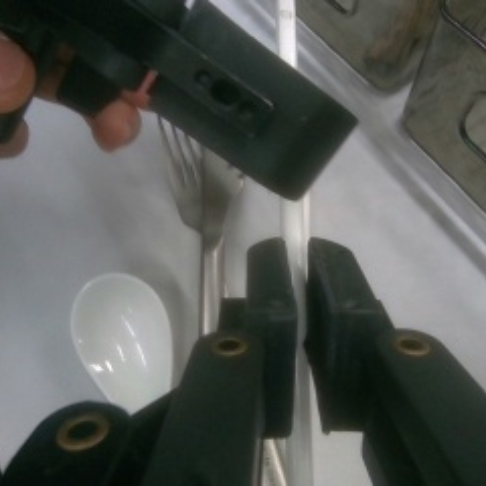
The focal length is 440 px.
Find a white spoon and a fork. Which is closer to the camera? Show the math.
White spoon: pixel (122, 325), depth ≈ 19.6 cm
Fork: pixel (205, 179), depth ≈ 21.9 cm
Comparison: 19.6 < 21.9
Closer to the camera: white spoon
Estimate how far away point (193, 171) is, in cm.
23.5
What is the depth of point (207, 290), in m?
0.203
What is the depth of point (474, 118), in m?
0.186
